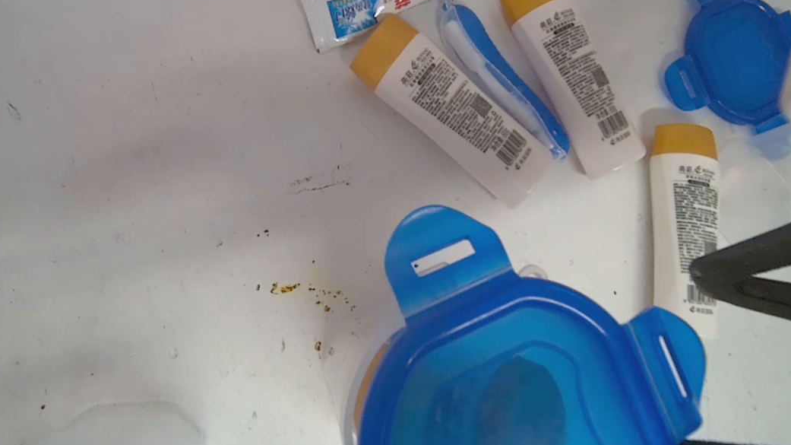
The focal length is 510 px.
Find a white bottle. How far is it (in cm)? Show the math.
Location: (551, 33)
Edges: (543, 87), (598, 61)
Apparent span = √((598 - 543)² + (87 - 61)²) = 61 px
Real span ≈ 3.4 cm
Distance = focal length · real span / apparent span = 510 · 3.4 / 61 = 28.4 cm
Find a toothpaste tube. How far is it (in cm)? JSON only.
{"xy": [343, 10], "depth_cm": 28.7}
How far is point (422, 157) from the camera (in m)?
0.296
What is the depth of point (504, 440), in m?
0.134
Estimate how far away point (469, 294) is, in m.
0.140
